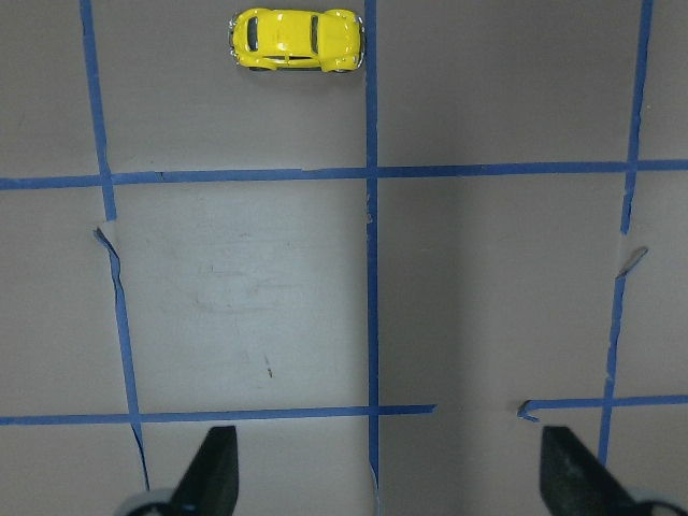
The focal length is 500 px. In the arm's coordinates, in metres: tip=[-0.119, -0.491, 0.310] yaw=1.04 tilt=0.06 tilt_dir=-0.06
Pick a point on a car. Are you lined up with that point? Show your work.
Car: pixel (269, 38)
Where the gripper would land: (352, 264)
Error right in the picture: about -0.064 m
Error up in the picture: about 0.196 m
Picture right, in the arm's axes = (cos(yaw), sin(yaw)) = (cos(1.04), sin(1.04)) = (0.506, 0.862)
Picture up, in the arm's axes = (-sin(yaw), cos(yaw)) = (-0.862, 0.506)
Move = error right * picture right + error up * picture up = -0.064 * (0.506, 0.862) + 0.196 * (-0.862, 0.506) = (-0.201, 0.044) m
Target = tip + move = (-0.119, -0.491) + (-0.201, 0.044) = (-0.320, -0.447) m
Length of the move = sqrt((-0.201)^2 + 0.044^2) = 0.206 m
Lined up (within 0.02 m)? 0.206 >= 0.02, so no
